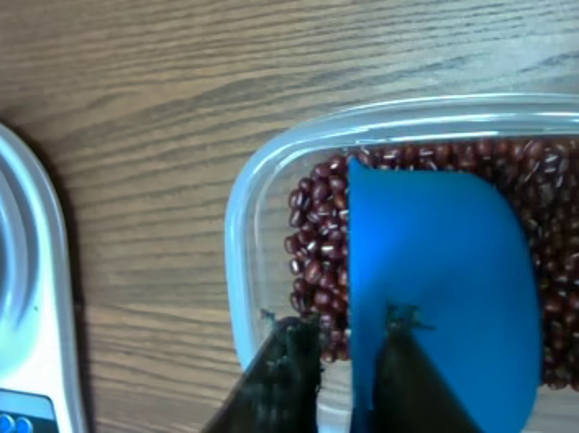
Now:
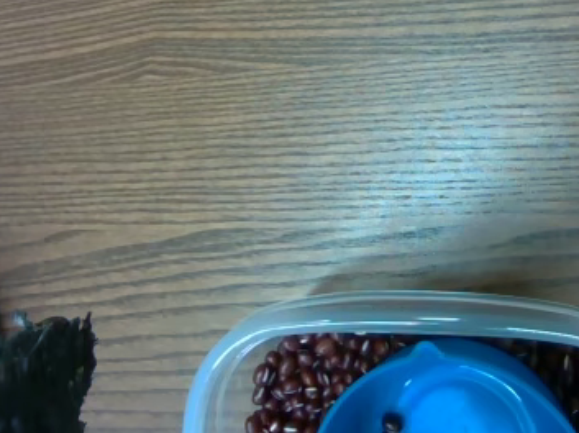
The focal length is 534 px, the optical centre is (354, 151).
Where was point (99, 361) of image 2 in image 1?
[152, 211]
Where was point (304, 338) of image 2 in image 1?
[334, 162]
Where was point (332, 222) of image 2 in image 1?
[358, 61]
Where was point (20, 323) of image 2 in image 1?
[80, 183]
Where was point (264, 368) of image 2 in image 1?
[298, 192]
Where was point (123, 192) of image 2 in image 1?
[156, 52]
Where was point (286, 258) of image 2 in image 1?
[316, 101]
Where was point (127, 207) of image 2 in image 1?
[160, 66]
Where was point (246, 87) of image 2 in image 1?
out of view
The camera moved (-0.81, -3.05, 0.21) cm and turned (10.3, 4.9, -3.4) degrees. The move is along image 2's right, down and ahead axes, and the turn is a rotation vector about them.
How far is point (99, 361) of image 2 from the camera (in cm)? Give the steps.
Same point in image 1: (152, 211)
Lens distortion: small
Without the rotation = (152, 211) rotated by (-10.3, -4.9, 3.4) degrees = (83, 301)
Shift in y = 301 − 361 = -60 px
Pixels from centre = 301 − 151 = 150 px
Depth = (focal length × move down − pixels from centre × move ahead) ÷ shift = (534 × (-3.05) − 150 × 0.21) ÷ (-60) = (-1628.7 − 31.5) ÷ (-60) = -1660.2 ÷ (-60) = 27.7 cm
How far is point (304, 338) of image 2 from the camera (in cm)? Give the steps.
Same point in image 1: (334, 162)
Lens distortion: small
Without the rotation = (334, 162) rotated by (-10.3, -4.9, 3.4) degrees = (284, 257)
Shift in y = 257 − 338 = -81 px
Pixels from centre = 257 − 151 = 106 px
Depth = (focal length × move down − pixels from centre × move ahead) ÷ shift = (534 × (-3.05) − 106 × 0.21) ÷ (-81) = (-1628.7 − 22.26) ÷ (-81) = -1650.96 ÷ (-81) = 20.4 cm
